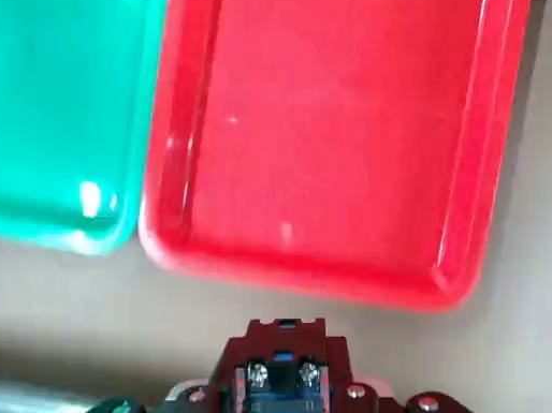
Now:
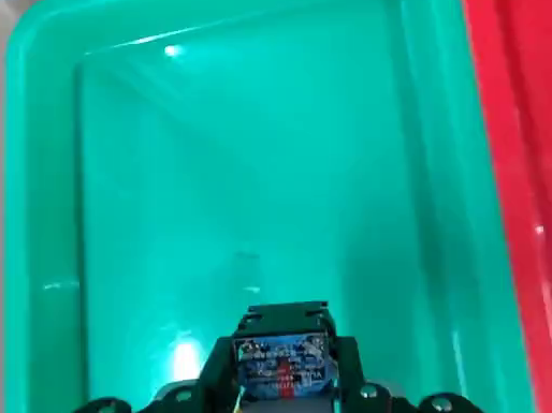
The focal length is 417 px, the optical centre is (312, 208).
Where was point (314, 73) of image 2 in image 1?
out of view
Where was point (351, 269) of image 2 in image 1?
[84, 69]
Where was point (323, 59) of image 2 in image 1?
out of view
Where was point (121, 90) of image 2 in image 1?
out of view
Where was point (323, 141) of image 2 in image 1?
out of view
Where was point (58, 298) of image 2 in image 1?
out of view
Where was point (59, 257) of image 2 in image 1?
out of view
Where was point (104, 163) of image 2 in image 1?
out of view
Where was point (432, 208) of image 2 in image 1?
[141, 43]
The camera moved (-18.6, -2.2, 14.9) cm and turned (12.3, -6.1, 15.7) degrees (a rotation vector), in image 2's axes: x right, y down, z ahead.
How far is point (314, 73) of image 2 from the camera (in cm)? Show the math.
Same point in image 1: out of view, so can't triangulate
Depth by eye: about 24.3 cm
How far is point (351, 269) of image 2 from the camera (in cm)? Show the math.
Same point in image 1: (84, 69)
Lens distortion: small
With the camera's turn undone = (84, 69) rotated by (-12.3, 6.1, -15.7) degrees = (130, 221)
Disparity in x = 130 - 351 = -221 px
Pixels from centre = 130 - 312 = -182 px
Depth = (focal length * move right - pixels from centre * move ahead) / disparity = (417 * (-18.6) - (-182) * 14.9) / (-221) = (-7756.2 - (-2711.8)) / (-221) = -5044.4 / (-221) = 22.8 cm
